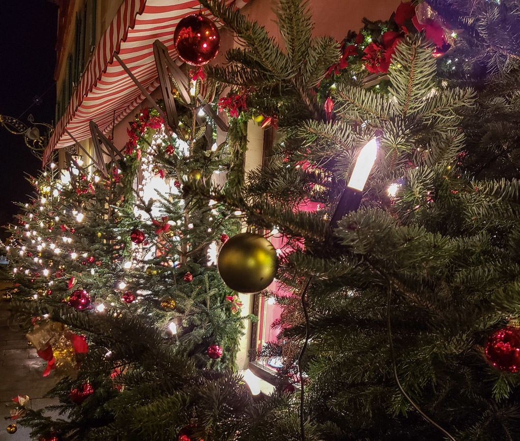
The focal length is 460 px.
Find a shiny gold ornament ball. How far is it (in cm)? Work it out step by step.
Location: (247, 263)
Opposite edges: (219, 254), (275, 272)
Size in the image = sqrt((275 - 219)^2 + (272 - 254)^2) = 59 px
Physical size ≈ 6.8 cm
Distance = focal length * physical size / size in the image = 460 * 6.8 / 59 = 53.0 cm
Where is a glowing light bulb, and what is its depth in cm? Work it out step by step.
Location: (363, 165)
Opposite edges: (354, 189), (375, 138)
Size in the image = sqrt((375 - 354)^2 + (189 - 138)^2) = 55 px
Physical size ≈ 6.0 cm
Distance = focal length * physical size / size in the image = 460 * 6.0 / 55 = 50.2 cm
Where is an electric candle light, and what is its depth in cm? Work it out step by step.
Location: (356, 181)
Opposite edges: (334, 227), (375, 138)
Size in the image = sqrt((375 - 334)^2 + (227 - 138)^2) = 98 px
Physical size ≈ 10.7 cm
Distance = focal length * physical size / size in the image = 460 * 10.7 / 98 = 50.2 cm
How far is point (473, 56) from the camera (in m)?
0.74
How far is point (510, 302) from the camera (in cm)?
42.5
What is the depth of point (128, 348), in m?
0.61
